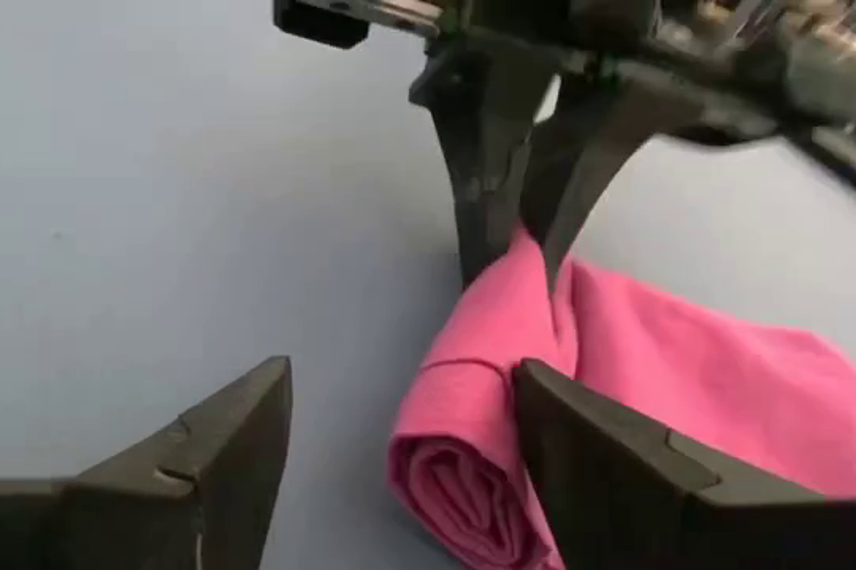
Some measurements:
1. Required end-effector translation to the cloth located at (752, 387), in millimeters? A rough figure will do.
Right: 138 millimeters, then down: 47 millimeters, then forward: 71 millimeters.
